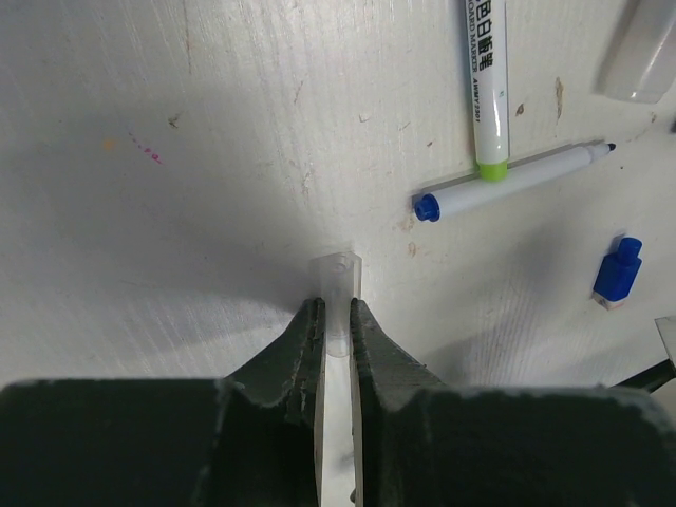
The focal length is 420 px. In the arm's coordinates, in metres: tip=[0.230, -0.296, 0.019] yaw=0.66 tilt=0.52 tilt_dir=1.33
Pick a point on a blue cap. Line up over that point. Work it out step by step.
Blue cap: pixel (426, 208)
Spot straight below the gripper: (336, 304)
Gap right in the image ≈ 0.031 m
Gap up in the image ≈ 0.035 m
Image right, in the arm's axes = (cos(yaw), sin(yaw)) = (cos(0.66), sin(0.66)) = (0.790, 0.613)
Image up, in the arm's axes = (-sin(yaw), cos(yaw)) = (-0.613, 0.790)
Move = gap right × image right + gap up × image up = 0.031 × (0.790, 0.613) + 0.035 × (-0.613, 0.790) = (0.003, 0.047) m
New position = tip + move = (0.230, -0.296) + (0.003, 0.047) = (0.233, -0.249) m
Length of the move = √(0.003² + 0.047²) = 0.047 m
Lined up before the move (within 0.02 m)? 0.047 ≥ 0.02, so no
